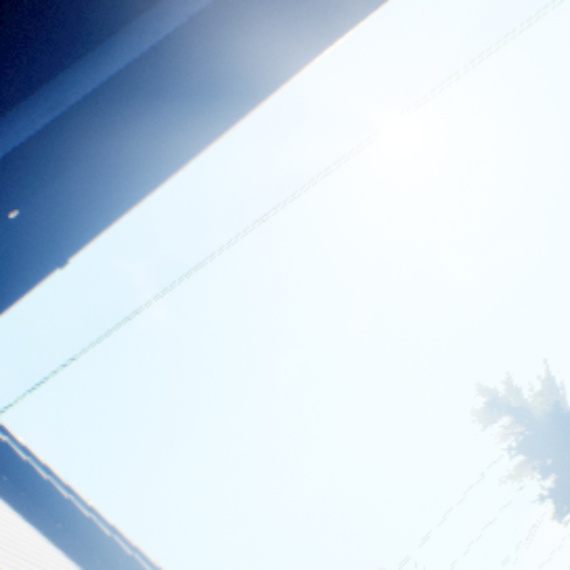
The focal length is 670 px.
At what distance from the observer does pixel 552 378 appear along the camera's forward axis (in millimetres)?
17186

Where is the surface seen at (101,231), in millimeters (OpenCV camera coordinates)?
(-615, -163, 2545)

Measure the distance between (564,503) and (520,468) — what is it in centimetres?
189

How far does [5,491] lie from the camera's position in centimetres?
956

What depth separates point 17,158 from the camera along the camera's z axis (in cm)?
229

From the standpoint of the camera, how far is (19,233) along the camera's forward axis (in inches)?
94.3

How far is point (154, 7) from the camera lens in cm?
262

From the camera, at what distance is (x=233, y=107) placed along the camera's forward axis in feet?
8.61

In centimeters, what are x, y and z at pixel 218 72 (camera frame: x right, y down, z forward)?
(-20, -73, 258)

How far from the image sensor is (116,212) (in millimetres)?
2524

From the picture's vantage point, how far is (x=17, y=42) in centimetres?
243

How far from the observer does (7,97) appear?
2468mm

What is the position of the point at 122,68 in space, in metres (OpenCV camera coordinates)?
(-0.49, -0.67, 2.37)
